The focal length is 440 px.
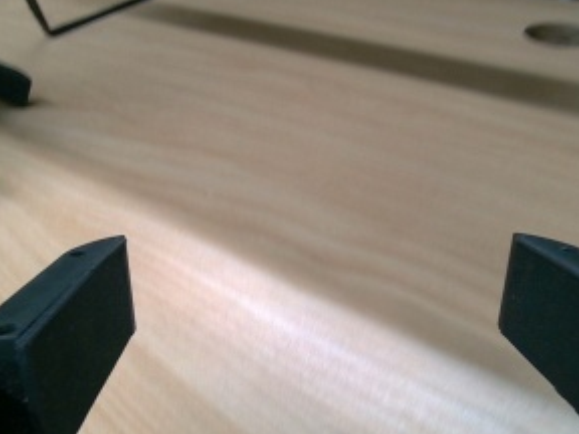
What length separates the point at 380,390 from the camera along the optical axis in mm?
131

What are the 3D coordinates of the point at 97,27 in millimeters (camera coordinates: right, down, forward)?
(-161, -159, 362)

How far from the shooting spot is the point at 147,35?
0.345 metres

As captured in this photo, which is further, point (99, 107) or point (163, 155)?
point (99, 107)

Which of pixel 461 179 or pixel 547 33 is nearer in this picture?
pixel 461 179

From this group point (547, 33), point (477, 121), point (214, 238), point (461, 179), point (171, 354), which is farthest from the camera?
point (547, 33)

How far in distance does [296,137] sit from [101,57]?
18.0cm

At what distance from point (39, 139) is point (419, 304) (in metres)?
0.212

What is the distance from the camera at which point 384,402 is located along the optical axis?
0.421 feet

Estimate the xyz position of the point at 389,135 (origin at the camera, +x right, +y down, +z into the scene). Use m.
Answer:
(0.052, -0.043, 0.233)

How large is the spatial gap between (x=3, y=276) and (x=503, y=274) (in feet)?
0.624

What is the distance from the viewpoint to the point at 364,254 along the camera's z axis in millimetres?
171

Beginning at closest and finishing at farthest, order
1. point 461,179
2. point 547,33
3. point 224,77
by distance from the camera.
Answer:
point 461,179 < point 224,77 < point 547,33

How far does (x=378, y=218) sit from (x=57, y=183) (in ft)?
0.496

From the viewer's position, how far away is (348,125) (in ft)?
0.788

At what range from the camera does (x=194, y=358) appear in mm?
139

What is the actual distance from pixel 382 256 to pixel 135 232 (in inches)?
4.01

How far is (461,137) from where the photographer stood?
23.1 centimetres

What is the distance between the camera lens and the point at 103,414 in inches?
4.93

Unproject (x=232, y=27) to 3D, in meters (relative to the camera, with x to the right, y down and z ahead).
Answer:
(-0.046, -0.153, 0.353)

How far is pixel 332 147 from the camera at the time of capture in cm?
22.5

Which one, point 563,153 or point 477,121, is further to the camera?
point 477,121

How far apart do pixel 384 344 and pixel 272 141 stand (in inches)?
4.96
